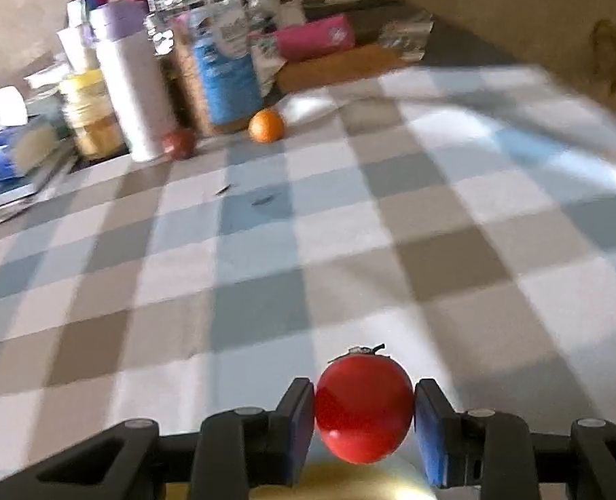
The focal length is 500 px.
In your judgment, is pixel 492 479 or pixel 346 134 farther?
pixel 346 134

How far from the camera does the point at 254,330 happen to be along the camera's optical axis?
0.309 m

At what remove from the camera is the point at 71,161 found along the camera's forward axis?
0.660 meters

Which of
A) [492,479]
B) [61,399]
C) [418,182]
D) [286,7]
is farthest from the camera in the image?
[286,7]

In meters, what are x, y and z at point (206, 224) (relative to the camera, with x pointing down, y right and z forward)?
(-0.022, -0.087, 0.428)

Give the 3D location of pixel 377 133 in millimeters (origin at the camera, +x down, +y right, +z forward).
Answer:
(-117, 68, 498)

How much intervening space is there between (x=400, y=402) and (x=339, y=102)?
1.549 feet

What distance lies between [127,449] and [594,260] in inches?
11.84

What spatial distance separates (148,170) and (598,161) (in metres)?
0.464

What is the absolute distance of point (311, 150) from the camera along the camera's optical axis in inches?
19.58

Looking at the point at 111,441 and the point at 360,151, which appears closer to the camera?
the point at 111,441

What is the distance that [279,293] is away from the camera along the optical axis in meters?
0.333

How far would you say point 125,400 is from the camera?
28.4 cm

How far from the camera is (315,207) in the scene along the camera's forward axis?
41.0 cm

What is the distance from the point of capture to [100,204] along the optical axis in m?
0.515

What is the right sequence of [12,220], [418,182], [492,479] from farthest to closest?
[12,220]
[418,182]
[492,479]

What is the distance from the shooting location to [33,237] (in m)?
0.501

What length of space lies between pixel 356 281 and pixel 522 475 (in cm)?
25.9

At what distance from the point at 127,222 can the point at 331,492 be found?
35.0 cm

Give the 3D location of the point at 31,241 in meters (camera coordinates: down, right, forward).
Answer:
(-0.011, -0.301, 0.492)

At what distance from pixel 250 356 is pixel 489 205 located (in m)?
0.205

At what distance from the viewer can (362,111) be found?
1.776ft

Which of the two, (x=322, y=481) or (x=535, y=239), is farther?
(x=535, y=239)
